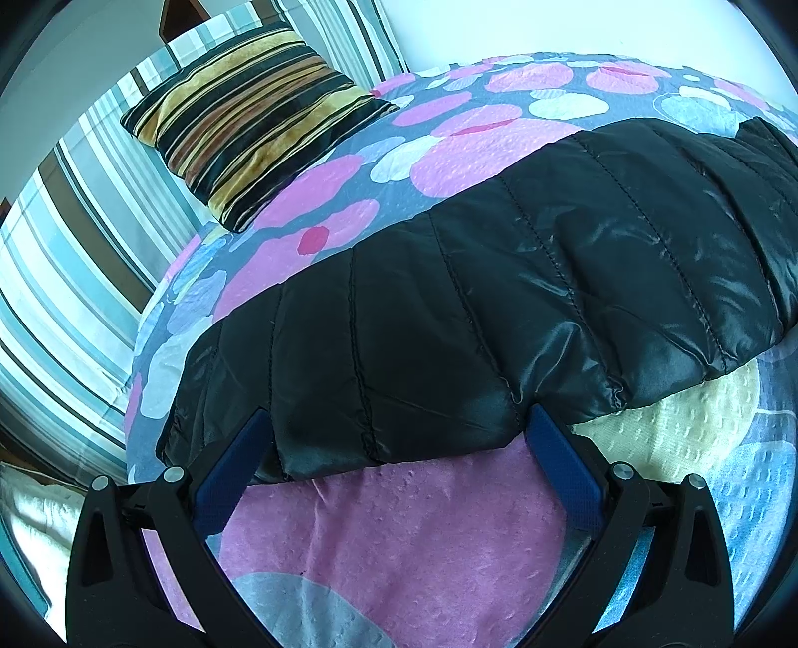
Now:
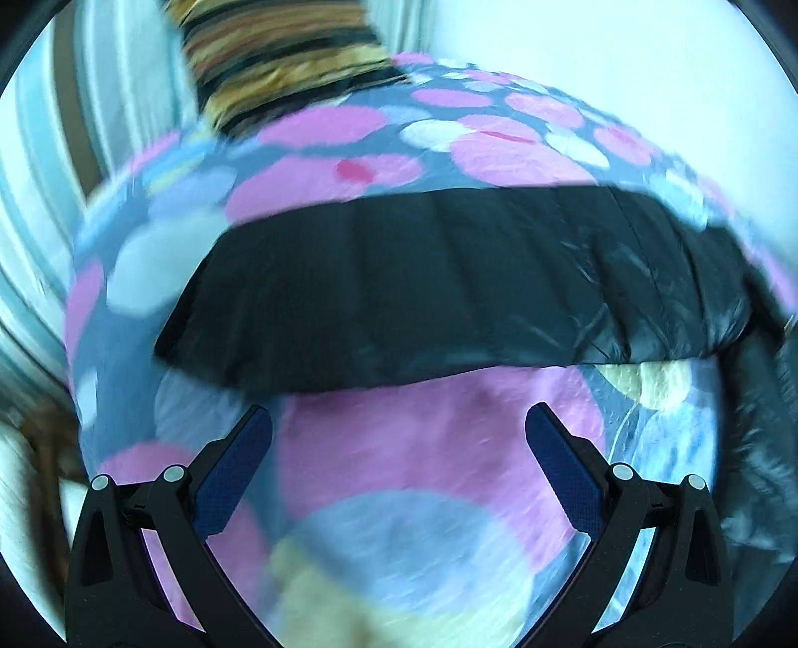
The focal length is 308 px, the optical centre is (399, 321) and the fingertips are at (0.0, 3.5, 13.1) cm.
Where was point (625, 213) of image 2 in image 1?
[604, 165]
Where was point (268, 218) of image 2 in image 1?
[223, 318]
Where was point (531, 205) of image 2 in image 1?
[469, 214]
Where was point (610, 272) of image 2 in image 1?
[588, 269]
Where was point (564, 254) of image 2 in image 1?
[508, 269]
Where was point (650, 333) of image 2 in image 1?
[669, 347]
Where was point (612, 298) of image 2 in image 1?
[595, 310]
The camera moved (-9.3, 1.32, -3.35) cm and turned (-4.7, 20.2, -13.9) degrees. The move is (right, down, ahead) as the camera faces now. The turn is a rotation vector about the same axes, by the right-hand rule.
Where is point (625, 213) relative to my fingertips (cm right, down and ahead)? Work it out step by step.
In image 1: (604, 165)
Lens distortion: too large to triangulate
Depth by eye ≈ 17.3 cm
Right of the camera ≈ 16.8 cm
Down from the camera ≈ -8.1 cm
From the fingertips = (right, down, depth) - fingertips = (16.8, -8.1, 17.3) - (0.0, 3.5, 13.1) = (16.8, -11.6, 4.2) cm
Between the fingers? no
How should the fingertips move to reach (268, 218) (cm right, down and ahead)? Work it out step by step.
In image 1: (223, 318)
Lens distortion: too large to triangulate
Depth by eye ≈ 16.2 cm
Right of the camera ≈ -7.7 cm
Down from the camera ≈ -6.0 cm
From the fingertips = (right, down, depth) - fingertips = (-7.7, -6.0, 16.2) - (0.0, 3.5, 13.1) = (-7.7, -9.5, 3.1) cm
Between the fingers? no
